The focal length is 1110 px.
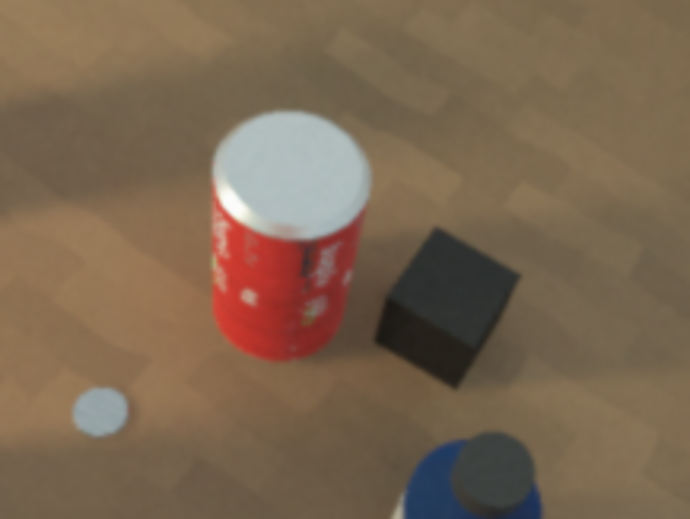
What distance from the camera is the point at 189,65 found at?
2.142 ft

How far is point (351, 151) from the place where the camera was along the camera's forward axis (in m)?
0.481

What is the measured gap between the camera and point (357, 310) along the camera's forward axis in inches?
22.87

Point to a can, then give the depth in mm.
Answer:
(284,234), 459 mm

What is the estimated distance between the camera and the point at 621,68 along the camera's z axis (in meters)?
0.691

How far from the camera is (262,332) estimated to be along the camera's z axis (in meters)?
0.532

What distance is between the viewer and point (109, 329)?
1.840 ft

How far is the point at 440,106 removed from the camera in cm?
65.8

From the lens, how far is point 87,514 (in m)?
0.512

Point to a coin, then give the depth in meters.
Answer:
(100, 412), 0.536 meters

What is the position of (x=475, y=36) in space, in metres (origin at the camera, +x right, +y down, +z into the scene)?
(0.082, -0.137, 0.690)

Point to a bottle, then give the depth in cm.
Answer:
(469, 501), 40.3 cm
